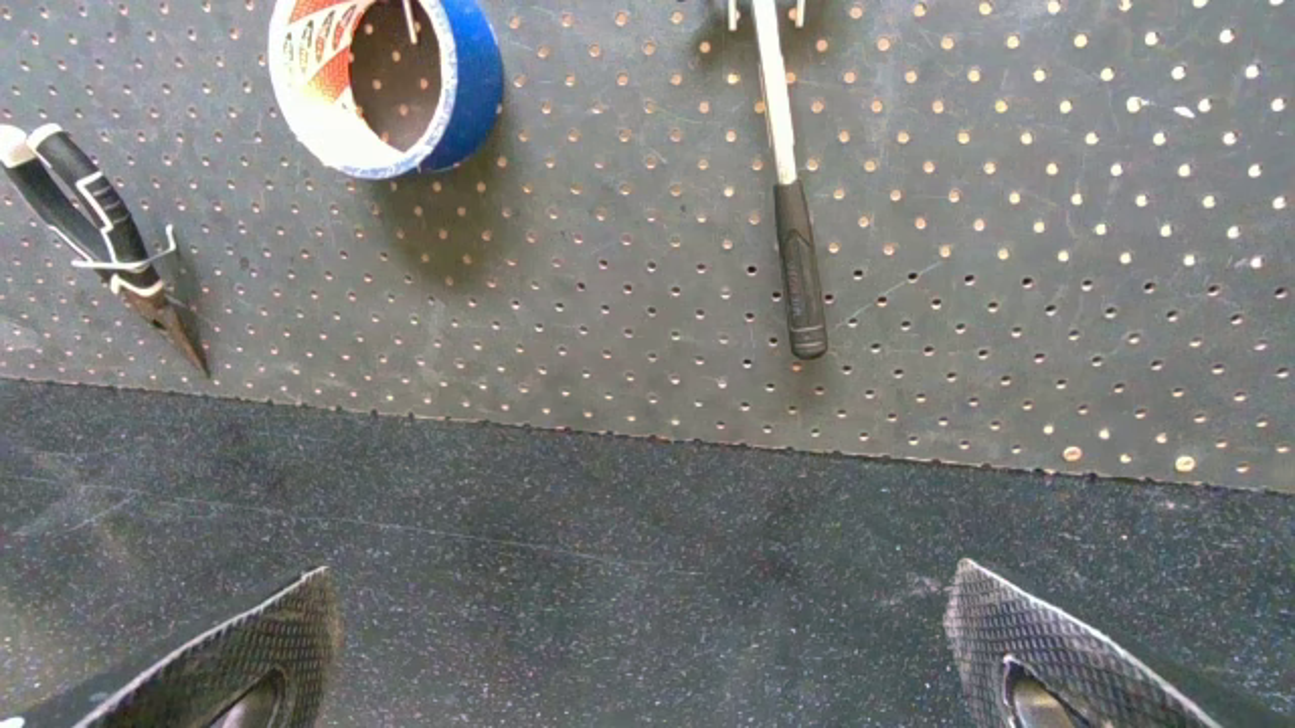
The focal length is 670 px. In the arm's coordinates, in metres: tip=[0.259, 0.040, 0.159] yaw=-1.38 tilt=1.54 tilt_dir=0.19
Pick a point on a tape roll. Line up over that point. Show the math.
Tape roll: pixel (326, 114)
Spot straight below the gripper: below the picture
Error right in the picture ~ -0.155 m
Error up in the picture ~ 0.259 m
Picture right, in the arm's axes = (cos(yaw), sin(yaw)) = (cos(-1.38), sin(-1.38)) = (0.190, -0.982)
Picture up, in the arm's axes = (-sin(yaw), cos(yaw)) = (0.982, 0.190)
Move = error right * picture right + error up * picture up = -0.155 * (0.190, -0.982) + 0.259 * (0.982, 0.190) = (0.225, 0.201) m
New position = tip + move = (0.259, 0.040) + (0.225, 0.201) = (0.484, 0.241) m
Distance to move = sqrt(0.225**2 + 0.201**2) = 0.302 m
Lined up already (within 0.02 m)? 0.302 >= 0.02, so no
